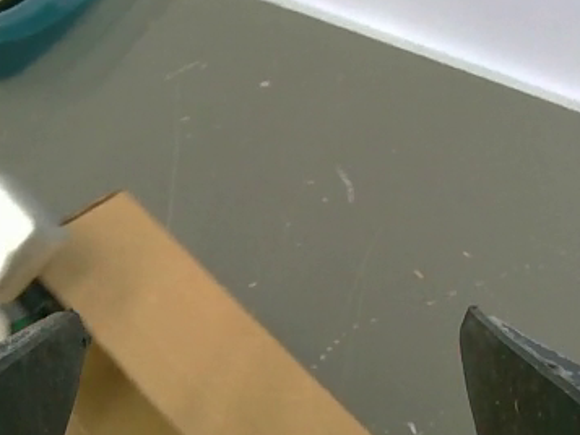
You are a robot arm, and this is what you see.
Could you figure out which of the surface at column 273, row 427 and the surface at column 98, row 421 is farther away?
The surface at column 98, row 421
How far off is the surface at column 0, row 18 from whoever took this picture?
Approximately 50.5 centimetres
Given 59 centimetres, is the surface at column 5, row 184 nearer the camera than that? Yes or no?
Yes
Is it the surface at column 160, row 275 or the surface at column 473, row 109 that's closer to the camera?
The surface at column 160, row 275
So how far away from us is the surface at column 77, row 145 in this picture?
Approximately 55.0 centimetres
